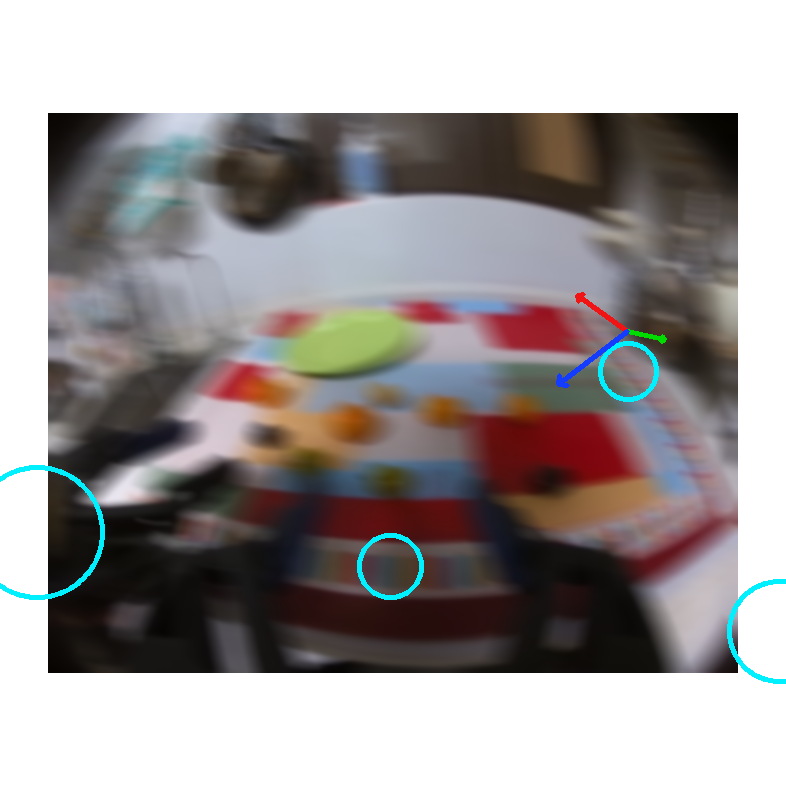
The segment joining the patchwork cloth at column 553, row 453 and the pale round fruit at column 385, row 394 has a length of 18.2 centimetres.
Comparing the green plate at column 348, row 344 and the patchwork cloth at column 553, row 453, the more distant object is the green plate.
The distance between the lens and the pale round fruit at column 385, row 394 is 28.1 centimetres.
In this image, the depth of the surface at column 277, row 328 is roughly 50.2 centimetres.
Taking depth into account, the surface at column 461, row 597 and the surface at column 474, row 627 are 2.4 centimetres apart.
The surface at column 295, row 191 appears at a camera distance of 35.1 centimetres.
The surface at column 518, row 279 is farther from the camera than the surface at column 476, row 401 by 18.2 centimetres.
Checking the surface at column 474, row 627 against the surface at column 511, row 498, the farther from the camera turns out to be the surface at column 511, row 498.
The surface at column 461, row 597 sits 14.0 centimetres from the camera.
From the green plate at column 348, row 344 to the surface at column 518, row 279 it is 37.9 centimetres.
